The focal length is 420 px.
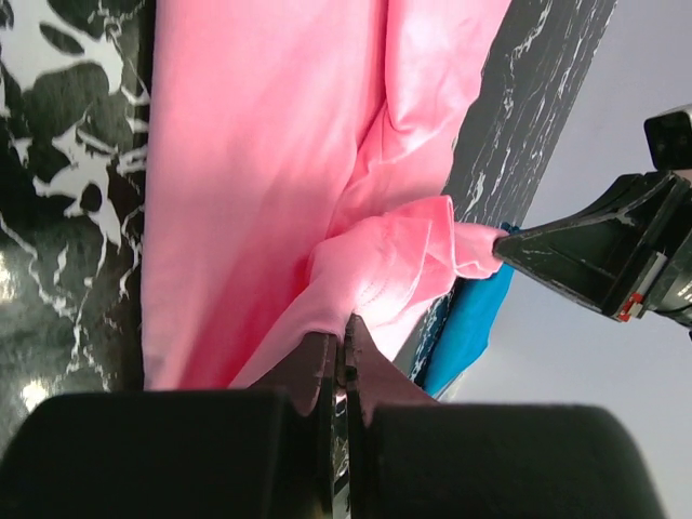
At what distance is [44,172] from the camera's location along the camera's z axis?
0.372ft

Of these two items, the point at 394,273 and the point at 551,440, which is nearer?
the point at 551,440

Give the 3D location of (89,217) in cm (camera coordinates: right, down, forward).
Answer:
(-7.9, -1.4, 12.8)

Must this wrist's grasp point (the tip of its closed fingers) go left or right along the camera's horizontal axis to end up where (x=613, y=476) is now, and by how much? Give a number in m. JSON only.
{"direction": "right", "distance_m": 0.021}

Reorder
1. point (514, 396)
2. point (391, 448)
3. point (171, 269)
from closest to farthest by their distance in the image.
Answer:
1. point (391, 448)
2. point (171, 269)
3. point (514, 396)

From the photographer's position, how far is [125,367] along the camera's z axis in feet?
0.545

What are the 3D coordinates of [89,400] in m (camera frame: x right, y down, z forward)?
(-0.021, 0.011, 0.033)

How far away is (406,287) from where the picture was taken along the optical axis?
6.72 inches

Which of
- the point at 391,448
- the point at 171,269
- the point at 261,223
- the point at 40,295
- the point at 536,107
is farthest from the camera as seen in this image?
the point at 536,107

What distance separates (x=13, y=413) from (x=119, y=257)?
62mm

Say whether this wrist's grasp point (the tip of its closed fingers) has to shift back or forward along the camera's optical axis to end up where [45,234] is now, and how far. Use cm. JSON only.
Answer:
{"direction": "back", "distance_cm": 2.8}

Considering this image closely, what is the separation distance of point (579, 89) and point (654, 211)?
0.336m

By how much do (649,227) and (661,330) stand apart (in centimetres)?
45.7

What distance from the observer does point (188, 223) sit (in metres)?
0.149

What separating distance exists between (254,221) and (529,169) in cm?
45.0

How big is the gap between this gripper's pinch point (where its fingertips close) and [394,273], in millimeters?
30

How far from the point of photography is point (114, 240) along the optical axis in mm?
138

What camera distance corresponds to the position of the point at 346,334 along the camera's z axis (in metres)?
0.116

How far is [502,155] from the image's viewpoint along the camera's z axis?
0.412 metres

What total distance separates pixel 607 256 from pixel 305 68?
23.5 cm

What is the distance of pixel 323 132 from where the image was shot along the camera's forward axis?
7.10 inches

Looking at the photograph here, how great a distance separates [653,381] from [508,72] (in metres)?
0.574

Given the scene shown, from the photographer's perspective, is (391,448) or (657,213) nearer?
(391,448)

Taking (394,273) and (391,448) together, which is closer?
(391,448)

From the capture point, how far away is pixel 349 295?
142mm

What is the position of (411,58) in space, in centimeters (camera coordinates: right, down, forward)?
(2.9, -9.2, 18.8)

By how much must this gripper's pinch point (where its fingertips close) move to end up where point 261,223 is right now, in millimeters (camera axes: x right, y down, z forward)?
(-34, -36, 24)
